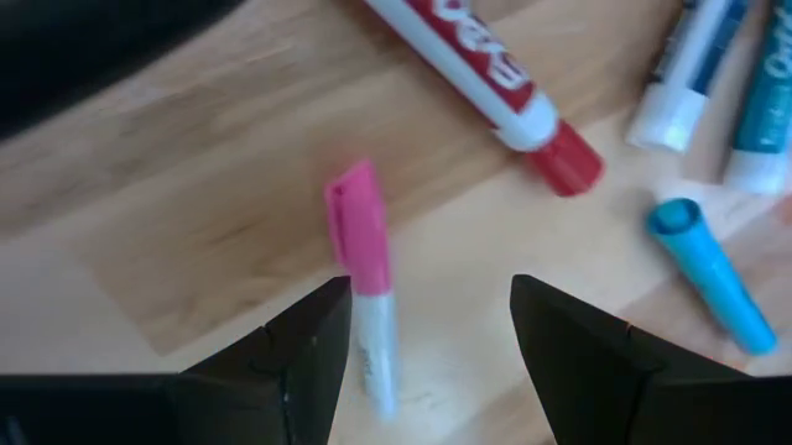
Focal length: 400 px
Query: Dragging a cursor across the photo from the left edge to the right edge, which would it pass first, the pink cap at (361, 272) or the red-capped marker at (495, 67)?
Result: The pink cap.
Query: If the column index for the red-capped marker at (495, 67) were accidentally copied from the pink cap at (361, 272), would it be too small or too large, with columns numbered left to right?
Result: Too small.
